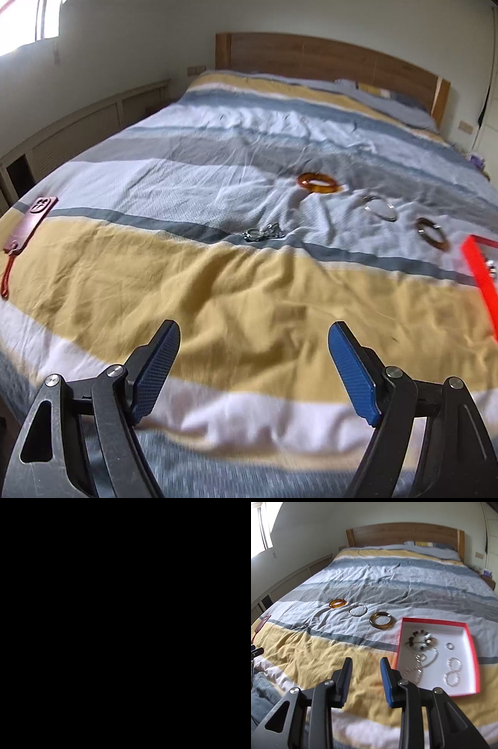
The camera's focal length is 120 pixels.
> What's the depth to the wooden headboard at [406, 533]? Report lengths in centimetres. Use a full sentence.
Looking through the camera, the wooden headboard at [406, 533] is about 124 centimeters away.
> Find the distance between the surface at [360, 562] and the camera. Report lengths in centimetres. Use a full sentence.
Seen from the camera, the surface at [360, 562] lies at a depth of 106 centimeters.
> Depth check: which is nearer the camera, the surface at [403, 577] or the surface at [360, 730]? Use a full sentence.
Between the surface at [403, 577] and the surface at [360, 730], the one that comes first in depth is the surface at [360, 730].
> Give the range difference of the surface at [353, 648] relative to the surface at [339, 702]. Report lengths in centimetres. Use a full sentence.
Seen from the camera, the surface at [353, 648] lies further off than the surface at [339, 702] by about 25 centimeters.
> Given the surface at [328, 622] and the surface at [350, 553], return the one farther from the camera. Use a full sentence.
Of the surface at [328, 622] and the surface at [350, 553], the camera is farther from the surface at [350, 553].
